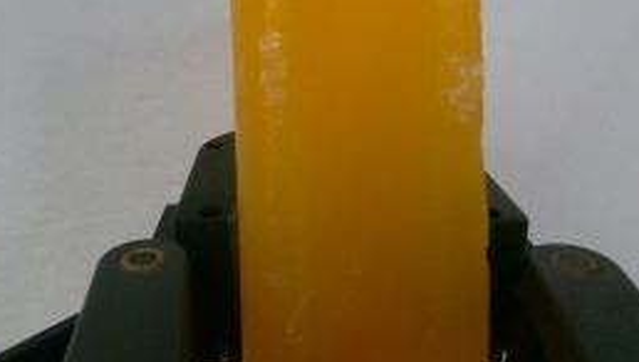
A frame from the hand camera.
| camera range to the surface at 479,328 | 7.4 cm |
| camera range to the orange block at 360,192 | 7.2 cm |
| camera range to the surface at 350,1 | 7.1 cm |
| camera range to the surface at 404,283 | 7.3 cm |
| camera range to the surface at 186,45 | 12.9 cm |
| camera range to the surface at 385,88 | 7.2 cm |
